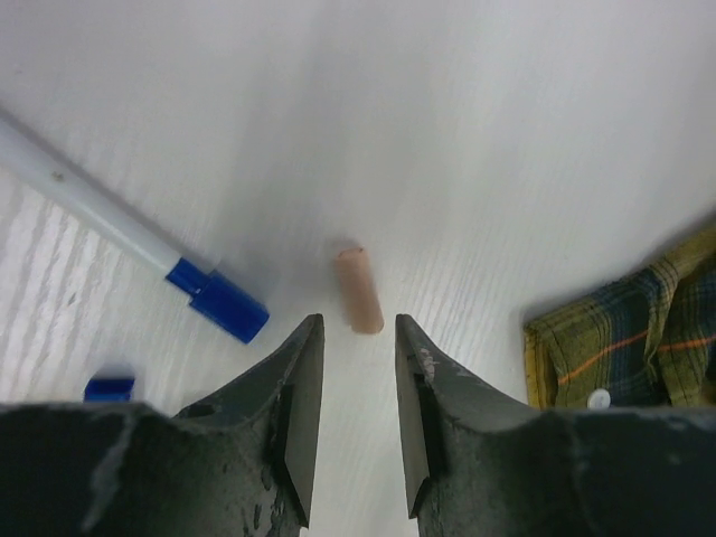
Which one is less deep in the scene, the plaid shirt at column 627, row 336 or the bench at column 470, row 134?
the bench
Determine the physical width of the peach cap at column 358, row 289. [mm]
~13 mm
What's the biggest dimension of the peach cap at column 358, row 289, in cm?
~3.3 cm
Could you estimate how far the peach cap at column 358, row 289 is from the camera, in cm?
~15.7 cm
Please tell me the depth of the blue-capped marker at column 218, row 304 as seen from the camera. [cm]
~13.9 cm
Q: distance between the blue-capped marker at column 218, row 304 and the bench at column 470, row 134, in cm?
~11.0 cm
